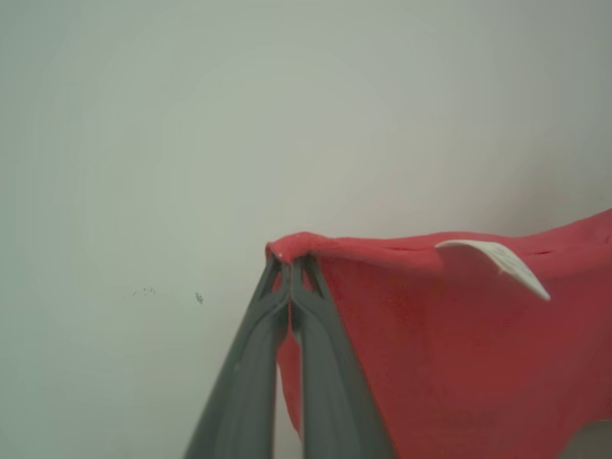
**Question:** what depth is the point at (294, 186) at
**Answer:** about 24.7 cm

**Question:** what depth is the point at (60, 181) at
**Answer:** about 17.6 cm

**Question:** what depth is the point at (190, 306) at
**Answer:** about 22.3 cm

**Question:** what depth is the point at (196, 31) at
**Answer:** about 19.9 cm

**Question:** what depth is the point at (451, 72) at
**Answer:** about 41.7 cm

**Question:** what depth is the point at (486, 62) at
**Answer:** about 42.3 cm

